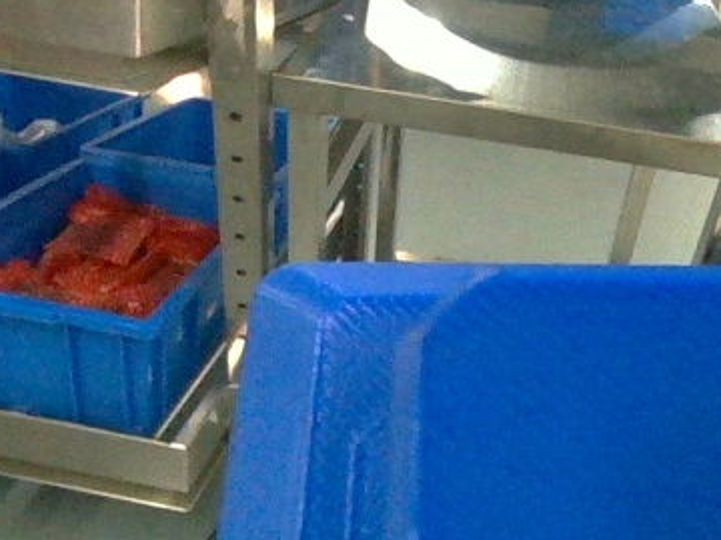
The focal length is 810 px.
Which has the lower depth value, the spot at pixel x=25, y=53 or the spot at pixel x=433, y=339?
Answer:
The spot at pixel x=433, y=339.
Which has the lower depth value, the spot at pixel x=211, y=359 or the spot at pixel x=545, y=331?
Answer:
The spot at pixel x=545, y=331.
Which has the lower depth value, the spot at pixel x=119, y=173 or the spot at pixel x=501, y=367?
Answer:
The spot at pixel x=501, y=367.
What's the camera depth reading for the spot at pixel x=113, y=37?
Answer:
0.705 m.
